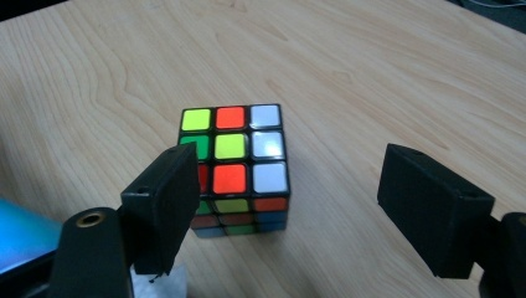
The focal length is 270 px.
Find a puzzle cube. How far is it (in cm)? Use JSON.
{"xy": [240, 168], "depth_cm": 12.8}
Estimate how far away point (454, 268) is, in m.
0.067
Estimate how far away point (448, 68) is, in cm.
25.1
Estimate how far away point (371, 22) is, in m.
0.294
